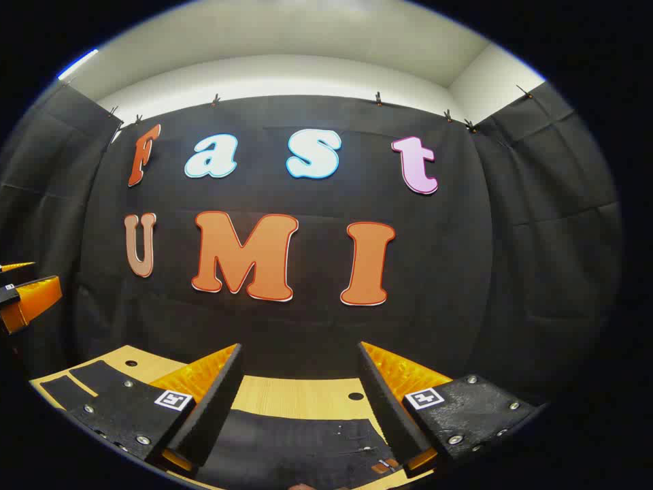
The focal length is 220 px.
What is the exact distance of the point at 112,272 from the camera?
580 millimetres

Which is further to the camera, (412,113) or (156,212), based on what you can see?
(412,113)

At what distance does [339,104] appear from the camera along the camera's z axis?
2.708ft

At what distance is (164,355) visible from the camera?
609 millimetres

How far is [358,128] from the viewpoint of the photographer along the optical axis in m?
0.82

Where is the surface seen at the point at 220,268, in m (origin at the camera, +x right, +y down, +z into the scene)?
(-0.365, 0.092, 0.684)

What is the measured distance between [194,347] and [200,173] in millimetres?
785

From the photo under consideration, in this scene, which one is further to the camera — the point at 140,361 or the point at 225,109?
the point at 225,109

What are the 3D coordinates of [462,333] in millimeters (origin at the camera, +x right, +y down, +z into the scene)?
(652, 446, 790)

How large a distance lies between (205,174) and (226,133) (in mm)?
235

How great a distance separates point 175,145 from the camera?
701 millimetres

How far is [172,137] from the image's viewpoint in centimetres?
70.2

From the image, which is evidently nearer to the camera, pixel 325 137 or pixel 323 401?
pixel 323 401

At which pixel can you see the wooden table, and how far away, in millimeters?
(296,396), 561 millimeters

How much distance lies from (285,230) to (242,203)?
0.20 m

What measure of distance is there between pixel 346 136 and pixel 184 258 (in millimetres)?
841

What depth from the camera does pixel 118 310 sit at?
0.57 m

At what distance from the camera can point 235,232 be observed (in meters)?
0.71
